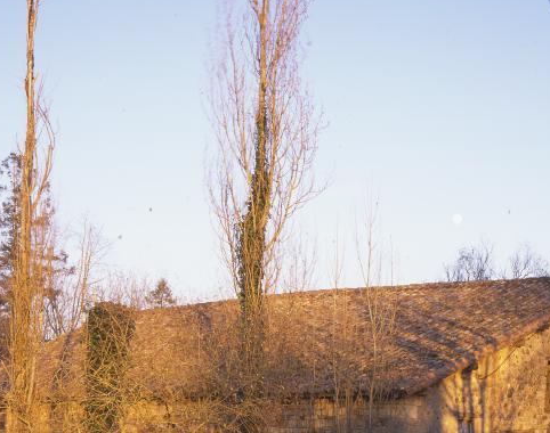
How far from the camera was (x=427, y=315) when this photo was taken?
21.6m

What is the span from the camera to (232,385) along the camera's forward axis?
54.6 feet

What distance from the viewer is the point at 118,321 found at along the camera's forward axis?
56.1 feet

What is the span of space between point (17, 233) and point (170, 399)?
12.6 feet

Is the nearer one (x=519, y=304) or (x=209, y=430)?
(x=209, y=430)

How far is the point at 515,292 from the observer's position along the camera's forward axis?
72.9 feet

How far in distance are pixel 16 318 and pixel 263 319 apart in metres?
4.18

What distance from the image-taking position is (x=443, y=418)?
18.0 m

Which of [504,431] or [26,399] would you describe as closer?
[26,399]

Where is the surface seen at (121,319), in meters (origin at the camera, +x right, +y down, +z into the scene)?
(-2.68, 1.81, 17.19)

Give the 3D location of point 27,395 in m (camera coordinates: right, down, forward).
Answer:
(-4.15, 3.02, 16.49)

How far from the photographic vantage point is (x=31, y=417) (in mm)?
16419

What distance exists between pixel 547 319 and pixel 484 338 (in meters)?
1.78

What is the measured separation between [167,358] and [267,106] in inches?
190

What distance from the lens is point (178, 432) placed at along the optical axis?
53.7ft

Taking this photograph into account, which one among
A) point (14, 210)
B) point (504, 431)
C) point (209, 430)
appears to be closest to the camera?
point (209, 430)

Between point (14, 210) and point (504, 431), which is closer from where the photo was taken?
point (504, 431)

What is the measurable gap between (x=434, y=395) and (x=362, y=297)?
544 cm

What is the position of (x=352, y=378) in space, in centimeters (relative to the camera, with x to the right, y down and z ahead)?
(134, 282, 1701)

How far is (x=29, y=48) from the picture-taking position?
1750 cm

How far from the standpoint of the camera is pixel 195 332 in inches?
697

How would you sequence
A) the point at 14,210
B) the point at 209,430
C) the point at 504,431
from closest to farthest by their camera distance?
the point at 209,430
the point at 504,431
the point at 14,210

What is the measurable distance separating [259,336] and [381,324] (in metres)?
2.24
